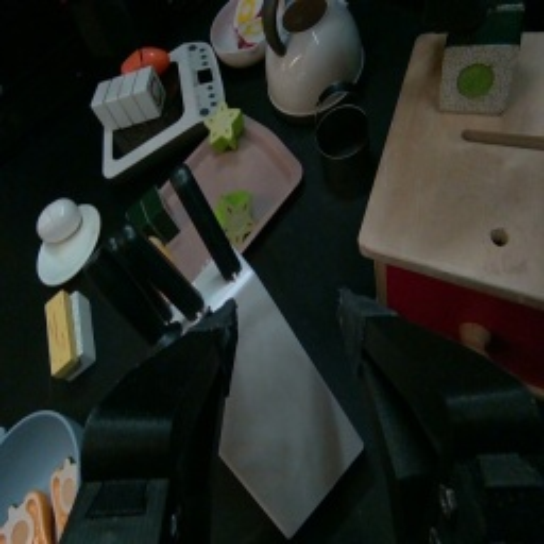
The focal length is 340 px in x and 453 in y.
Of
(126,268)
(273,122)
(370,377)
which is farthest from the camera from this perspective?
(273,122)

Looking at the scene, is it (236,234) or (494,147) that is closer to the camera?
(494,147)

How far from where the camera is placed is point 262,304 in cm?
17.9

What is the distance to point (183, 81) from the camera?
45.0cm

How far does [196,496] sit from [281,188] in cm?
27.8

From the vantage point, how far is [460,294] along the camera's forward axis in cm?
17.1

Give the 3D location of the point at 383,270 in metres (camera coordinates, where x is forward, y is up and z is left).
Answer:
(0.191, 0.000, -0.063)

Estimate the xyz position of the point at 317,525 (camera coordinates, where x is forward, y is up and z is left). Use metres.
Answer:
(0.225, -0.130, -0.030)

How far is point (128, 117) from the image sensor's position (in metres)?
0.450

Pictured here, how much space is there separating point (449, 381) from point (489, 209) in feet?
0.370

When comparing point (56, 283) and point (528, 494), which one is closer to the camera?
point (528, 494)

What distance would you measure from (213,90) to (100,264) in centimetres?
32.5

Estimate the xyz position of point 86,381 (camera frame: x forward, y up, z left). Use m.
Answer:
(0.348, -0.088, 0.197)

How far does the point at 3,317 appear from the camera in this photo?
43.9 cm

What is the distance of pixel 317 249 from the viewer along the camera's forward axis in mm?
310

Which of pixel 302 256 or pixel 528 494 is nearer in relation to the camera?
pixel 528 494

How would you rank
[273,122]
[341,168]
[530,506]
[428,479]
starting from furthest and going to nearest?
[273,122] > [341,168] > [428,479] > [530,506]

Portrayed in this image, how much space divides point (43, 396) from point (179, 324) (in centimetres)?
27.5

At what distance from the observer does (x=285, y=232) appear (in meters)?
0.329

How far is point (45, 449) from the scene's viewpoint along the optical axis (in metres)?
0.307

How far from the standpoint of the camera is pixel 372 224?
0.182 metres

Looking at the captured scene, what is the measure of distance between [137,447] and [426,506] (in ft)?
0.275
